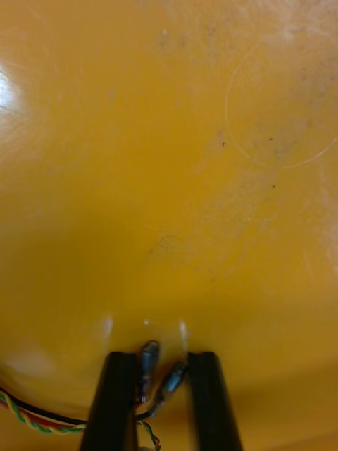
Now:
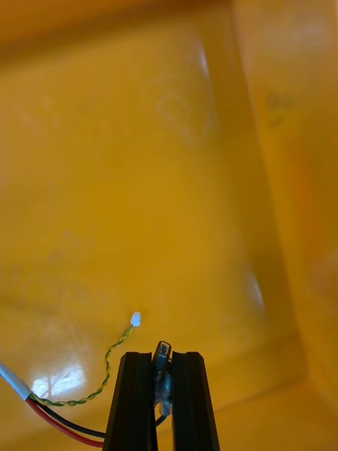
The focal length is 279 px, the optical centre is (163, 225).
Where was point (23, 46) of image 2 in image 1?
out of view
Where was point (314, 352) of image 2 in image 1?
out of view
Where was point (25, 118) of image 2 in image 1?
out of view
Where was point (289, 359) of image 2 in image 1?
out of view
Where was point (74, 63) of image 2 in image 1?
out of view
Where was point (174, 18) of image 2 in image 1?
out of view
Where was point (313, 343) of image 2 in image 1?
out of view
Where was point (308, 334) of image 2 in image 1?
out of view
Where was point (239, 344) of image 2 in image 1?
out of view
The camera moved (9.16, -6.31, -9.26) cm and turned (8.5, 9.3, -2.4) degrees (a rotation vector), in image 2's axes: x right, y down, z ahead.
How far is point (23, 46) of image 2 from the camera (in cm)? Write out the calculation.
In image 1: out of view, so can't triangulate
Depth by eye: about 13.5 cm
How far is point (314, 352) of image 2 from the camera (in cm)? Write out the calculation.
In image 1: out of view, so can't triangulate
Depth by eye: about 19.4 cm
